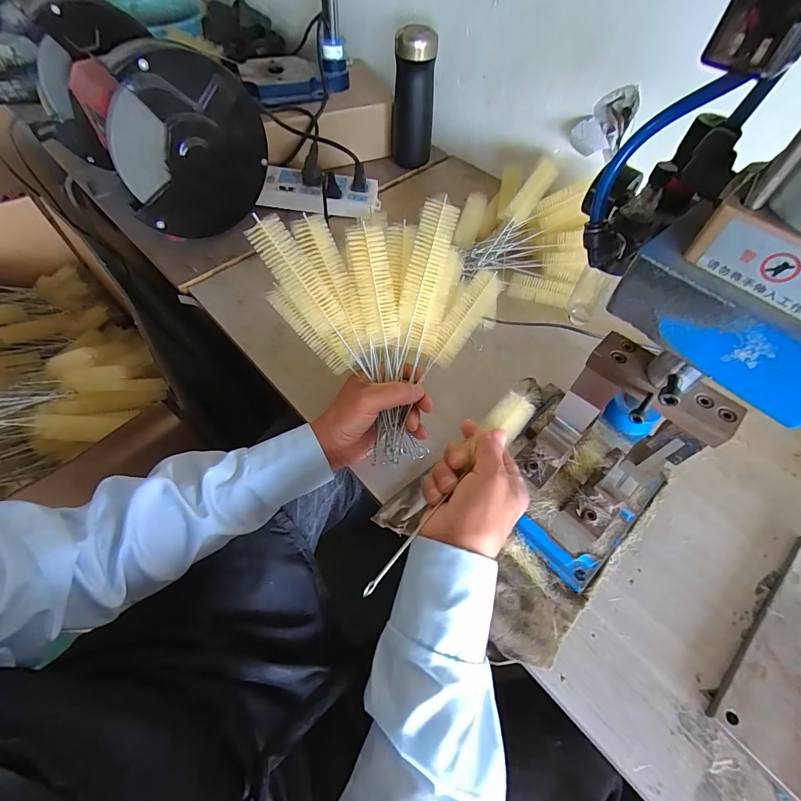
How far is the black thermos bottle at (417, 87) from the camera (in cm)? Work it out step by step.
Endpoints: (417, 23), (411, 168)
True size ≈ 26.4 cm
Size in the image = √((417 - 411)² + (168 - 23)²) = 145 px
Focal length ≈ 390 px
Distance = focal length × true size / size in the image = 390 × 26.4 / 145 = 71.0 cm
